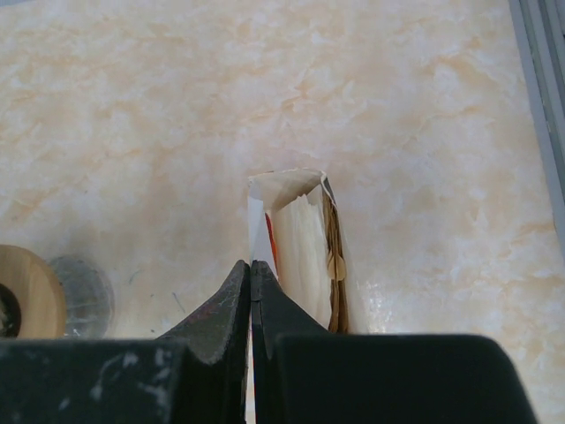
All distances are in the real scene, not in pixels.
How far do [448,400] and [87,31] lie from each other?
0.520 meters

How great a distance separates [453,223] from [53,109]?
0.448 metres

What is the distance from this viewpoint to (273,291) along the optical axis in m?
0.108

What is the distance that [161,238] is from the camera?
392 mm

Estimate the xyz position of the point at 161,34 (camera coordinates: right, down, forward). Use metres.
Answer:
(-0.137, -0.202, 0.427)

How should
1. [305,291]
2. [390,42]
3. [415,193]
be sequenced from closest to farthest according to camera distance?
1. [305,291]
2. [415,193]
3. [390,42]

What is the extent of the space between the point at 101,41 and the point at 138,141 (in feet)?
0.436

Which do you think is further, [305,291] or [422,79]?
[422,79]

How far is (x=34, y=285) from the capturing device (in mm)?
283

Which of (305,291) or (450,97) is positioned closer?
(305,291)

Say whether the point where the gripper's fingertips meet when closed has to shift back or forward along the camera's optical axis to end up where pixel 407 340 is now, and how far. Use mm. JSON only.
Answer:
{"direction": "back", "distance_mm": 114}

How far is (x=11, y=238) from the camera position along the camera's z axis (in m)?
0.400

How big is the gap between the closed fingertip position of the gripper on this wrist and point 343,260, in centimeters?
13.5

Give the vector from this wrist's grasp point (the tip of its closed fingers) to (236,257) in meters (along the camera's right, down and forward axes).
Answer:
(-0.036, 0.025, 0.237)

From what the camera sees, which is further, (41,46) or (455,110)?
(41,46)

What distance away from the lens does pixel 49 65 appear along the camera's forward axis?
0.429m

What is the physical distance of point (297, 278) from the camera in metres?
0.276

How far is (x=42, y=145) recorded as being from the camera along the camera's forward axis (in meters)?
0.415

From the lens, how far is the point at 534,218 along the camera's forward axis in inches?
14.80

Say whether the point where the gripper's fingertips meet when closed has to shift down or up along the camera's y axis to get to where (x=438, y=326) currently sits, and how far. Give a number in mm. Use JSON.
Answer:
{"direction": "down", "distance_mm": 87}

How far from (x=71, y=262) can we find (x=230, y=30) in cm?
30.2

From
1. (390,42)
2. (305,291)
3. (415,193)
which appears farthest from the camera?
(390,42)

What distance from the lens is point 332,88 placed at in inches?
16.00

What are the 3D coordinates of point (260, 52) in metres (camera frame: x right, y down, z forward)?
(-0.024, -0.174, 0.417)

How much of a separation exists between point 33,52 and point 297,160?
1.115 feet

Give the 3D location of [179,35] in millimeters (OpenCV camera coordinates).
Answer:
(-116, -199, 425)

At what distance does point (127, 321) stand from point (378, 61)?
1.232 ft
